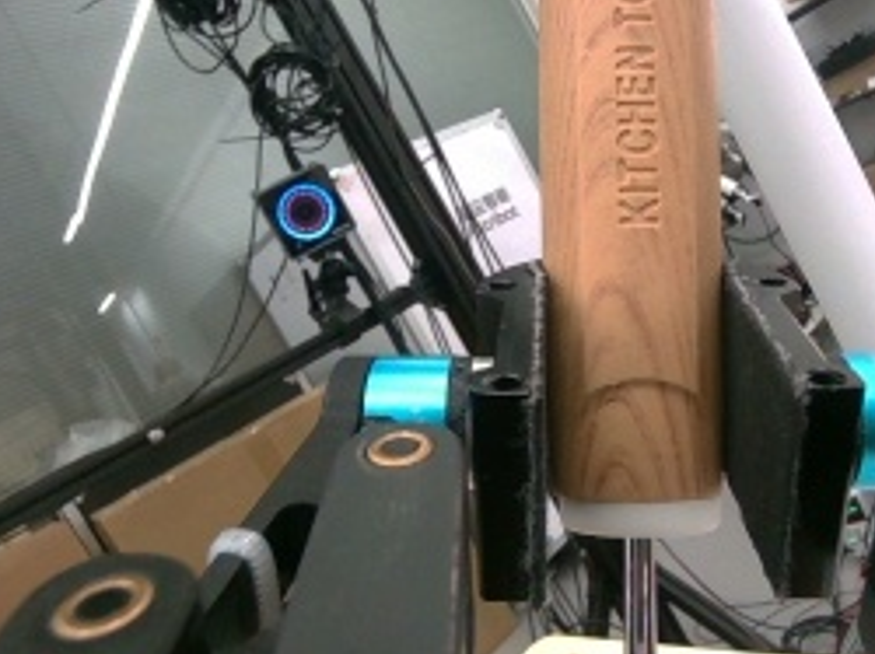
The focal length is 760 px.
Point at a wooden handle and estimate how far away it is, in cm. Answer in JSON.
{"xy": [628, 197], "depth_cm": 10.1}
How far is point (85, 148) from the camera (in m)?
2.563
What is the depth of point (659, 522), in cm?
9.5
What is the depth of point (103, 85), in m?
2.631
